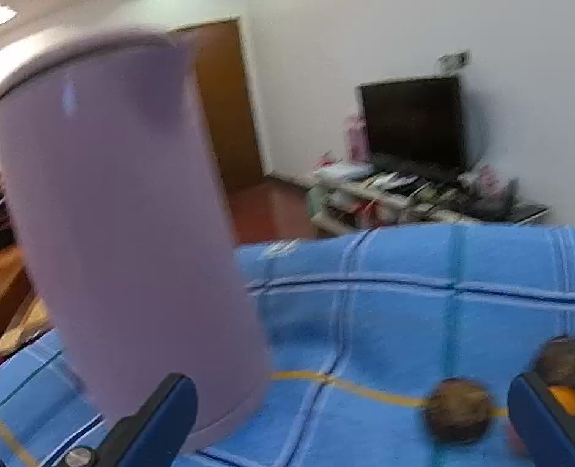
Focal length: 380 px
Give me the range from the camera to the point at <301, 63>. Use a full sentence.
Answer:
The z-distance from the camera to the point at <301, 63> is 2.99 m.
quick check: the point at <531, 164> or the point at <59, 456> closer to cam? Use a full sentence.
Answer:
For the point at <531, 164> versus the point at <59, 456>, closer to the camera is the point at <59, 456>.
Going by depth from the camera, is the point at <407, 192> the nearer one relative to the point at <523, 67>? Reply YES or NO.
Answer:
NO
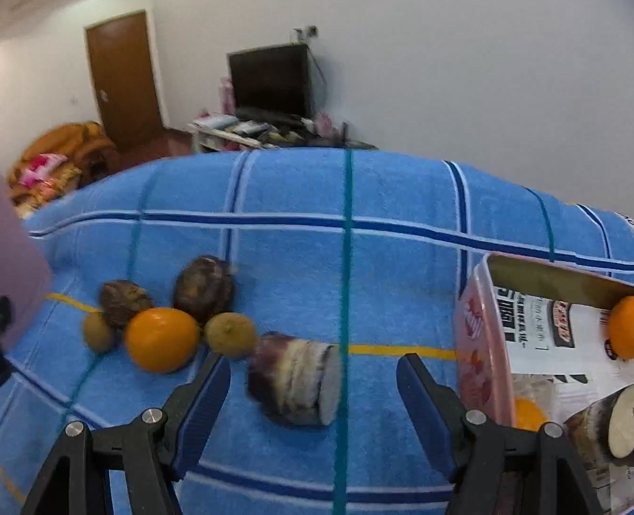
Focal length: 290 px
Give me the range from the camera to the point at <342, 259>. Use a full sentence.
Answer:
The z-distance from the camera to the point at <342, 259> is 0.18 m.
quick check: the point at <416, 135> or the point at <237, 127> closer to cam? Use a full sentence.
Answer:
For the point at <416, 135> versus the point at <237, 127>, closer to the camera is the point at <416, 135>.
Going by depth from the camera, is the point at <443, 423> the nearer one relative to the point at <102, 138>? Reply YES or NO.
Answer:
YES
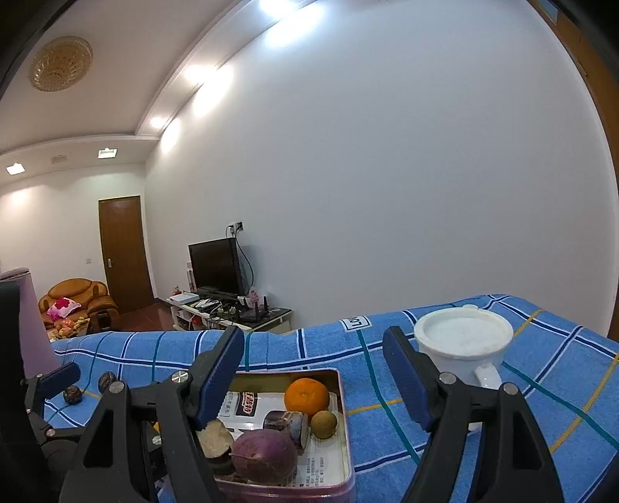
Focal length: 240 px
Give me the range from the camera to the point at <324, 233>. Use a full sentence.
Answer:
The z-distance from the camera to the point at <324, 233> is 1.37 m.
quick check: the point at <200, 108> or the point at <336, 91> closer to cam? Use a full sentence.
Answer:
For the point at <200, 108> versus the point at <336, 91>, closer to the camera is the point at <336, 91>.
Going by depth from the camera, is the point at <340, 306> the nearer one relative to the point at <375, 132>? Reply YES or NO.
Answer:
NO
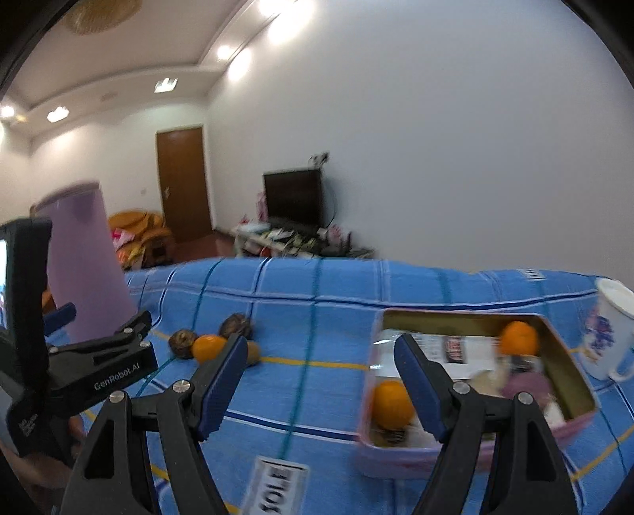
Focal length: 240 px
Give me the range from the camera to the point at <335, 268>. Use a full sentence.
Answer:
The z-distance from the camera to the point at <335, 268> is 0.30 m.
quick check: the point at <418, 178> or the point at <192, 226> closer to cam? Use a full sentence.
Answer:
For the point at <418, 178> versus the point at <192, 226>, closer to the camera is the point at <418, 178>.
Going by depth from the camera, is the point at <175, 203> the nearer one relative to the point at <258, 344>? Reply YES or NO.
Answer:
NO
